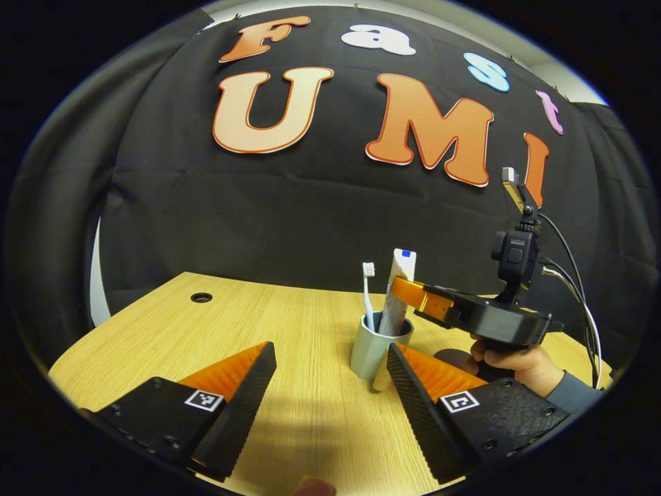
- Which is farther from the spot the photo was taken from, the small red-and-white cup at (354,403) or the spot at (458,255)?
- not in view
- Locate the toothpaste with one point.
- (392,315)
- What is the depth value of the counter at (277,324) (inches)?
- around 17.2 inches
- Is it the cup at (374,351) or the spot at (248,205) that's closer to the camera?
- the cup at (374,351)
